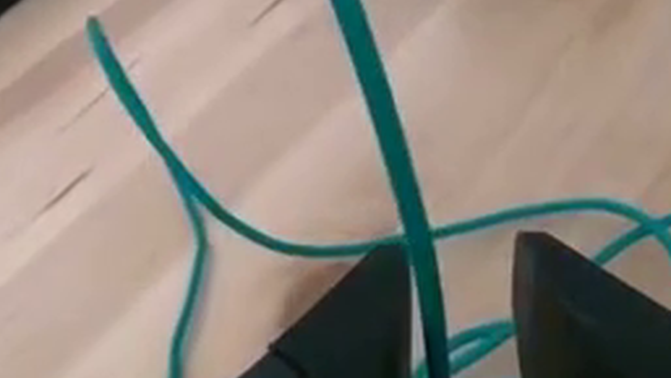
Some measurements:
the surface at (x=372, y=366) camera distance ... 7cm
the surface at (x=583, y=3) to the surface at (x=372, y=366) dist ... 18cm
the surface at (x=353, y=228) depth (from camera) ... 20cm
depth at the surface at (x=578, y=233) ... 18cm
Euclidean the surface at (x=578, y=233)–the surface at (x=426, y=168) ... 4cm
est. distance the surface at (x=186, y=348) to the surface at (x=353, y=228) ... 5cm
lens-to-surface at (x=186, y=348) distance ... 20cm
